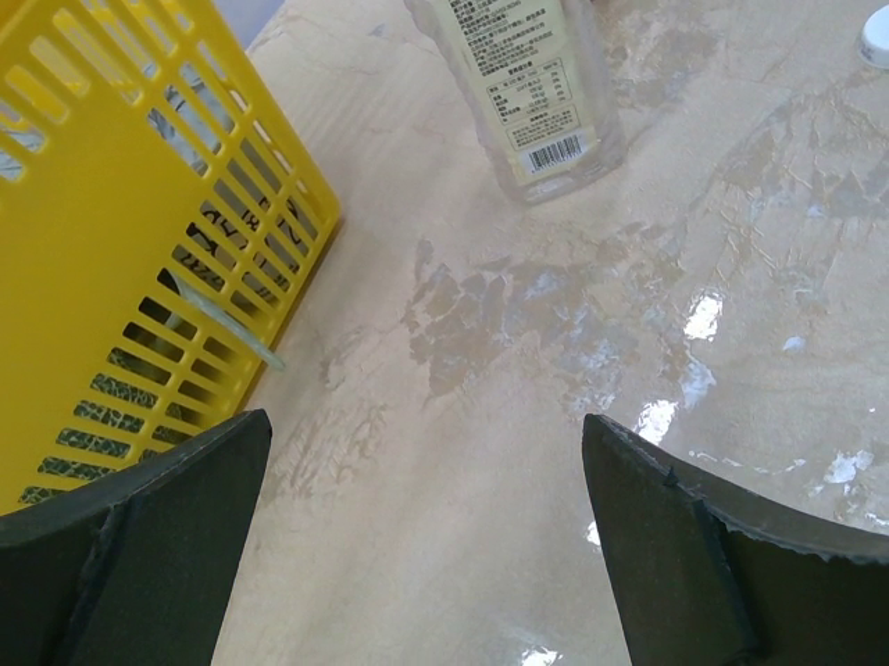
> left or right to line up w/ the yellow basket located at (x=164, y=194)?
left
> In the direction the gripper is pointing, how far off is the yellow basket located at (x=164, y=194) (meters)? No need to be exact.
0.16
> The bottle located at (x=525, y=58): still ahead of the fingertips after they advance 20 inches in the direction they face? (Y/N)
N.
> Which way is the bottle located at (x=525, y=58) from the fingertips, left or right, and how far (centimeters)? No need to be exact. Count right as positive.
4
